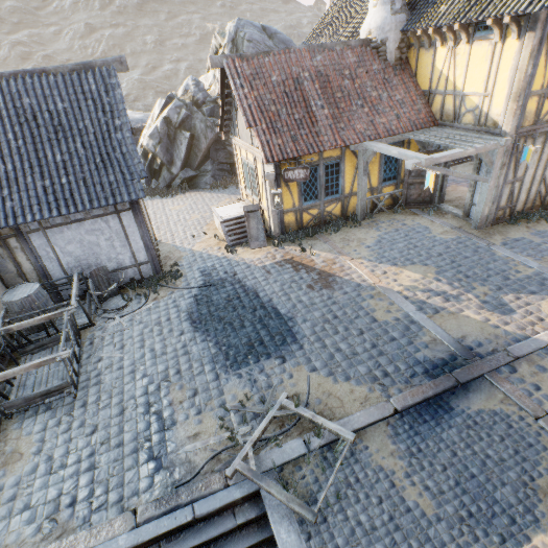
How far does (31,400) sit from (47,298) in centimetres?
311

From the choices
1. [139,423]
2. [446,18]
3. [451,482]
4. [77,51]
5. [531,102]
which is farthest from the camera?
[77,51]

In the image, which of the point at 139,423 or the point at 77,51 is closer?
the point at 139,423

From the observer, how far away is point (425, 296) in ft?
28.9

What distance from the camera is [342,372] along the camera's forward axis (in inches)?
277

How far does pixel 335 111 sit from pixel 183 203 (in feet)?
28.7

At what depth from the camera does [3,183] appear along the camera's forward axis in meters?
8.04

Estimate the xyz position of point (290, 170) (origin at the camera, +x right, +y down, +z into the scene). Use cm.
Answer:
(52, -331, 1072)

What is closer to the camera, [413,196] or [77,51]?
[413,196]

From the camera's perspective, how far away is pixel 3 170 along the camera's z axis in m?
8.05

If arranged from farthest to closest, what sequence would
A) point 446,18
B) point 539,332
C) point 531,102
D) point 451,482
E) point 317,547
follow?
point 446,18
point 531,102
point 539,332
point 451,482
point 317,547

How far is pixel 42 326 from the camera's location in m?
8.90

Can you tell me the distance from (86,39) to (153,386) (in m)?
74.9

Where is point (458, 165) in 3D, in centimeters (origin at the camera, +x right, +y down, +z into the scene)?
(927, -547, 1707)

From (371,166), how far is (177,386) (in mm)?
9898

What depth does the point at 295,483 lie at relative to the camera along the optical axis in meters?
5.15

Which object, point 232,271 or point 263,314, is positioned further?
point 232,271

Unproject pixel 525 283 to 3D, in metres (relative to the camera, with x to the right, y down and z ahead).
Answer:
(6.52, 0.24, 8.86)

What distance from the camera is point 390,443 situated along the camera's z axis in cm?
573

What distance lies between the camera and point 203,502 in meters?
5.16

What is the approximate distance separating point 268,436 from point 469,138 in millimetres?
10085

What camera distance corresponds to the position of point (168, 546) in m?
4.88

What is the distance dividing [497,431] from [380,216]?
882cm
